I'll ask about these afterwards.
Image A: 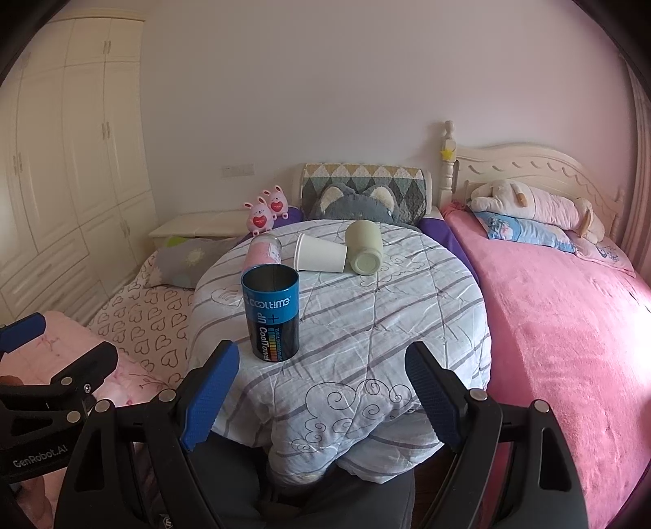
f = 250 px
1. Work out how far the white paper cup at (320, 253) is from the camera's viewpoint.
0.453 m
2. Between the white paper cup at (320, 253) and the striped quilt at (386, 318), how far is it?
0.170 m
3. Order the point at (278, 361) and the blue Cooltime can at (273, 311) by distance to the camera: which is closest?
The blue Cooltime can at (273, 311)
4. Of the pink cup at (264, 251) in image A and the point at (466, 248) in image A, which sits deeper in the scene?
The point at (466, 248) in image A
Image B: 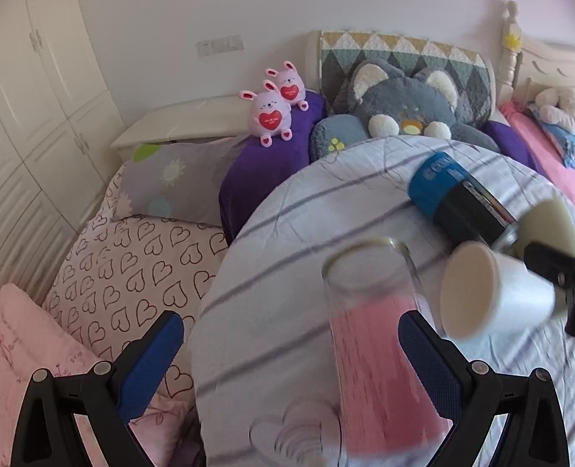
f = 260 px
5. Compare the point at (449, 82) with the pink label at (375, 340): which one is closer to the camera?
The pink label at (375, 340)
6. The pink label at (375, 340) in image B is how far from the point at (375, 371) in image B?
0.017 m
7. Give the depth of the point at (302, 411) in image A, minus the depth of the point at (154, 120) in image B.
-0.960 m
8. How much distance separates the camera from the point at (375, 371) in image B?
0.114 m
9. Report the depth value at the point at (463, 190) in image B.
0.187 m
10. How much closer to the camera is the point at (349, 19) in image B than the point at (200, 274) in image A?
0.394 m
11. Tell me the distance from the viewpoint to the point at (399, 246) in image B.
0.167 m
